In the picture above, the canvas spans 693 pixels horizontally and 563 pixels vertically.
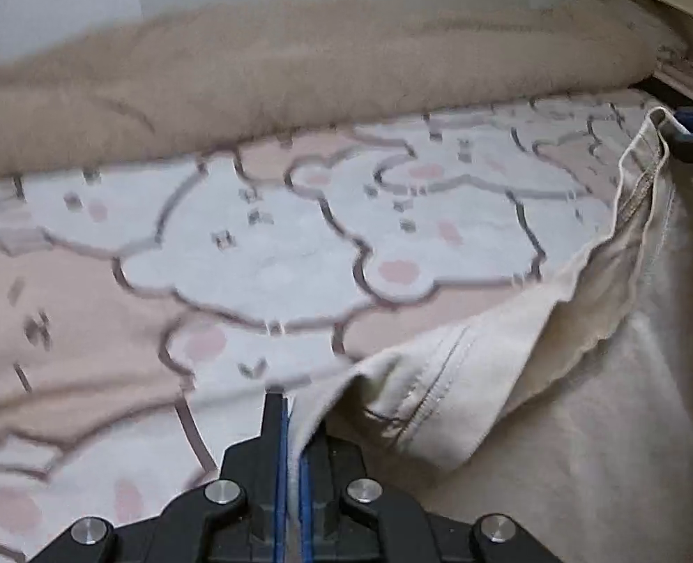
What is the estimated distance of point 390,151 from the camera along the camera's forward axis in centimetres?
70.5

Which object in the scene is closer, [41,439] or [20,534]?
[20,534]

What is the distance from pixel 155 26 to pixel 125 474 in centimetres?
79.0

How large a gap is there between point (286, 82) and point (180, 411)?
56.3 cm

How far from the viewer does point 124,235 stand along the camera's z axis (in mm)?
507

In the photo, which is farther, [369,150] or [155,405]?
[369,150]

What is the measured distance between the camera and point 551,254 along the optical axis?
53.0 cm

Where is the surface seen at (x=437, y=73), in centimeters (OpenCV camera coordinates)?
(19.2, -41.2, 77.1)

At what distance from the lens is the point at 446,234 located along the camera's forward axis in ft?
1.809

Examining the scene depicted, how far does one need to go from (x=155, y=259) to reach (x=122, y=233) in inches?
2.90

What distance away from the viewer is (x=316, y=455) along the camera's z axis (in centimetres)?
9.1

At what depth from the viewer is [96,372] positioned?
1.201 feet

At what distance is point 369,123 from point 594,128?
1.757 ft

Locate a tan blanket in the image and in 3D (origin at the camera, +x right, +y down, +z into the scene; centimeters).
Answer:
(293, 71), at (-8.2, -36.7, 67.9)

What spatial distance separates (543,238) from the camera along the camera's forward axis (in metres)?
0.552

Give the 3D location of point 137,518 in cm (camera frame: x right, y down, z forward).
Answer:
(-16.9, 20.0, 28.7)

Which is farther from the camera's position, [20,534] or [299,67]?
[299,67]

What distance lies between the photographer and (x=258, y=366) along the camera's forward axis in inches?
15.86
